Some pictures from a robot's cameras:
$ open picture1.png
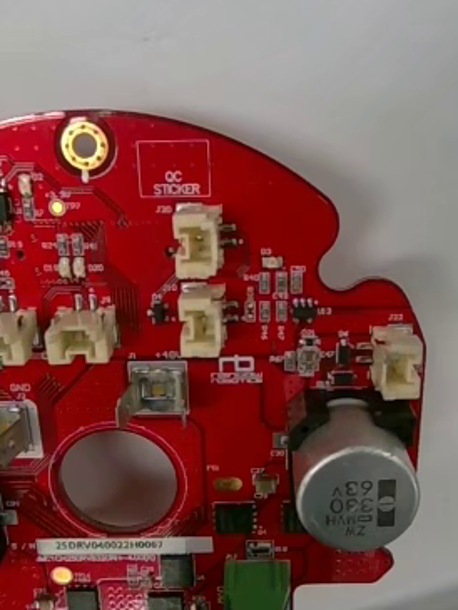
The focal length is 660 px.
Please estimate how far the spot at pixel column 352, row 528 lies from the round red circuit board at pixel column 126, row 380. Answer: around 39 millimeters
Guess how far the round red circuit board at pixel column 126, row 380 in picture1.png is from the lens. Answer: around 97 millimeters
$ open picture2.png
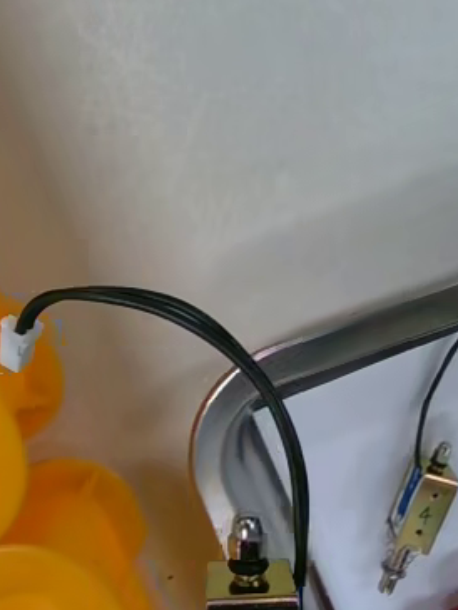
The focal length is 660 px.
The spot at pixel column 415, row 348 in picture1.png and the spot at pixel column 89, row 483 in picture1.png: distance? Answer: around 56 millimeters
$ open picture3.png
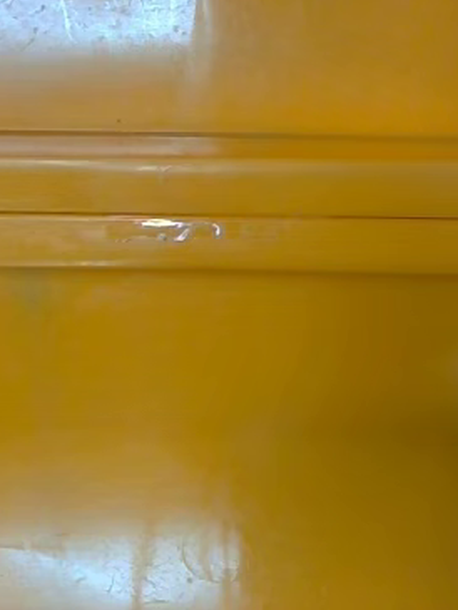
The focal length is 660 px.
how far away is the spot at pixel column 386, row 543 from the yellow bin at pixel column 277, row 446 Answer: around 66 millimeters
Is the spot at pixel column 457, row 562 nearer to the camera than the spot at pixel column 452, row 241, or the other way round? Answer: the spot at pixel column 452, row 241
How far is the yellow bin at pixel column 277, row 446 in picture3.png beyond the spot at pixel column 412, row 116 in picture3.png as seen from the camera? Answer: around 36 millimeters
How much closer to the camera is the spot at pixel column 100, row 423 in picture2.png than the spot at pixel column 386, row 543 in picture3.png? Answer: 45 millimeters
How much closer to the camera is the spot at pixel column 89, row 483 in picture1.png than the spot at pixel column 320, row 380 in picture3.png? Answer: 151 millimeters
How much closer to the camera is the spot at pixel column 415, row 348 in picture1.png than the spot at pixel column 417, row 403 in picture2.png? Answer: 132 millimeters
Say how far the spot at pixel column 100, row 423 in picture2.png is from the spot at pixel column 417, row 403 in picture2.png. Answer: around 110 millimeters
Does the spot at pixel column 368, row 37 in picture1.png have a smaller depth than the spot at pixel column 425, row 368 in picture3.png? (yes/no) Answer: yes
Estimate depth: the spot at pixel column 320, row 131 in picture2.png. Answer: around 207 millimeters
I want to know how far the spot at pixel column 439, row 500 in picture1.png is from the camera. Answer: around 124 millimeters
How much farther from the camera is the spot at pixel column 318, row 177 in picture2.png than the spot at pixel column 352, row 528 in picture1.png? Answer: 120 millimeters
